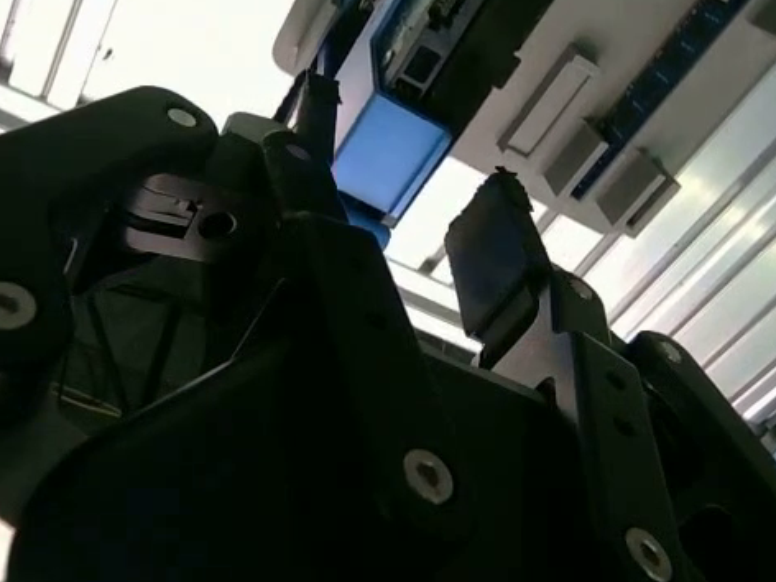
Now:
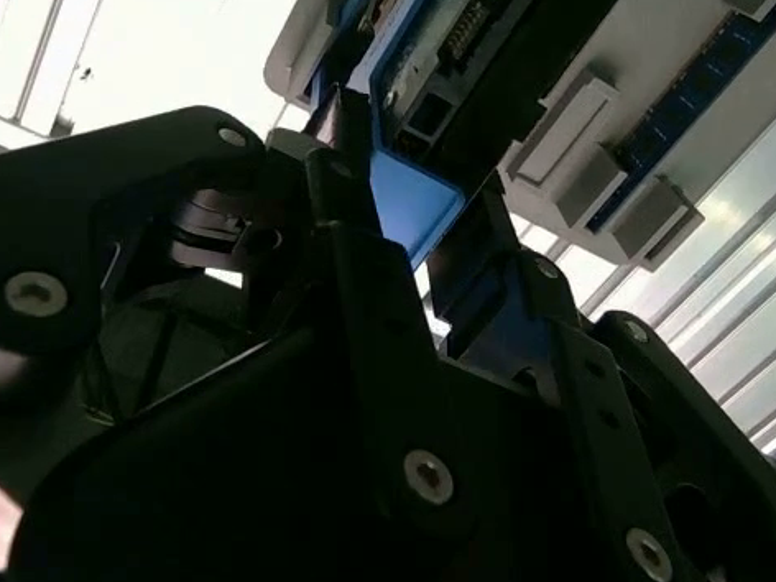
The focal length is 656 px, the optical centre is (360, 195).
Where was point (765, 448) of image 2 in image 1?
[746, 414]
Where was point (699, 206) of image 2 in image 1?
[678, 177]
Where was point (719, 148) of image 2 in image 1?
[695, 123]
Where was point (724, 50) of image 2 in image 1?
[696, 28]
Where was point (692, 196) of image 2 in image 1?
[672, 168]
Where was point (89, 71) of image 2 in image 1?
[111, 51]
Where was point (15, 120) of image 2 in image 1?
[42, 98]
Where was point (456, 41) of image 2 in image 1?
[444, 2]
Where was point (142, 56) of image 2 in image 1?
[160, 37]
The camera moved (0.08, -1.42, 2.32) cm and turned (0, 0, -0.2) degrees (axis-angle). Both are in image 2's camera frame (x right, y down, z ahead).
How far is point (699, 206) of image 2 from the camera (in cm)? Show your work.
In image 1: (678, 177)
Lens distortion: small
Corrected for the turn = (678, 177) rotated by (0, 0, 0.2) degrees = (678, 178)
Shift in y = 178 - 206 = -28 px
Pixels from centre = 178 - 195 = -17 px
Depth = (focal length * move down - pixels from centre * move ahead) / shift = (656 * (-1.42) - (-17) * 2.32) / (-28) = (-931.52 - (-39.44)) / (-28) = -892.08 / (-28) = 31.9 cm
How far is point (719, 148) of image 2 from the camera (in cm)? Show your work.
In image 1: (695, 123)
Lens distortion: small
Corrected for the turn = (695, 123) rotated by (0, 0, 0.2) degrees = (695, 124)
Shift in x = 695 - 719 = -24 px
Pixels from centre = 695 - 360 = 335 px
Depth = (focal length * move right - pixels from centre * move ahead) / shift = (656 * 0.08 - 335 * 2.32) / (-24) = (52.48 - 777.2) / (-24) = -724.72 / (-24) = 30.2 cm
